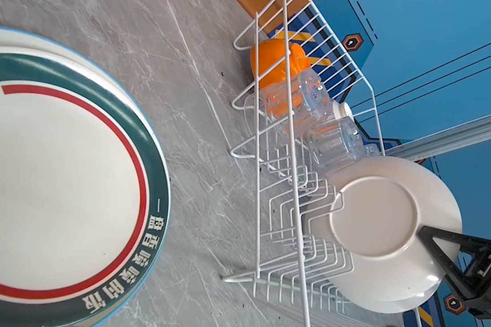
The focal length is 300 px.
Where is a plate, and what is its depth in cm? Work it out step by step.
Location: (398, 198)
Endpoints: (354, 302), (410, 161)
Size in the image = √((410 - 354)² + (302 - 161)²) = 152 px
Actual size ≈ 20.0 cm
Distance from the camera = focal length × actual size / size in the image = 300 × 20.0 / 152 = 39.5 cm
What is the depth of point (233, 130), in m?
0.42
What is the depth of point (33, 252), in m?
0.20
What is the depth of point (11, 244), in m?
0.19
